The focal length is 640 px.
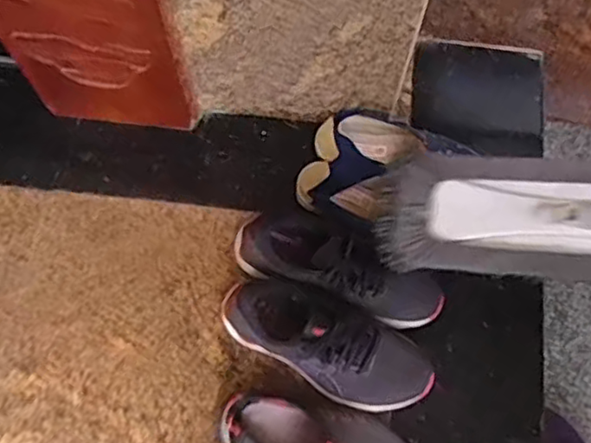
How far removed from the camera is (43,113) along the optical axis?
3.162 feet

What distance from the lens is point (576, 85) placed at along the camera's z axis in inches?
42.78

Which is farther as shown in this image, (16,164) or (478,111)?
(478,111)

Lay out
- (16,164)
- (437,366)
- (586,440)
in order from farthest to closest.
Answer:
(586,440)
(16,164)
(437,366)

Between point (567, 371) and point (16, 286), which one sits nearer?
point (16, 286)

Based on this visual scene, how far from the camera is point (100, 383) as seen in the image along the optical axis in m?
0.834

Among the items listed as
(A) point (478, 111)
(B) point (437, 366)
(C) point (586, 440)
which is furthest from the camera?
(A) point (478, 111)

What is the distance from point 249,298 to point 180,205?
7.24 inches

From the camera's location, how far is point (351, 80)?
0.843m

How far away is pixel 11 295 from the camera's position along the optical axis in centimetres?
87.1

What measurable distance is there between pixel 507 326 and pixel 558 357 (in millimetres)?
284

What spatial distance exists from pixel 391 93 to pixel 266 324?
0.355m

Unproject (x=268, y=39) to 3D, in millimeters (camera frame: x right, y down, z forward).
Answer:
(-32, -218, 771)

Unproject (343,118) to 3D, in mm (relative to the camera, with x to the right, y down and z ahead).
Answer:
(68, -146, 920)

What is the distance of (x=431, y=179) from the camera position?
2.387ft

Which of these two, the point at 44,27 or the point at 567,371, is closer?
the point at 44,27

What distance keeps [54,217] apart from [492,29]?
2.300 feet

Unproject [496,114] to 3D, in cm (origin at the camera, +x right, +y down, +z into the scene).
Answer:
(37.0, -19.7, 118.2)

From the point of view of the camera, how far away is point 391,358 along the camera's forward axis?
792 mm

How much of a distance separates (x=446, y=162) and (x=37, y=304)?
1.850 ft

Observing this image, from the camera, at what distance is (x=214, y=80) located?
34.64 inches

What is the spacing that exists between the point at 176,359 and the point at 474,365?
15.43 inches

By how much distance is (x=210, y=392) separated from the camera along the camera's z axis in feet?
2.732
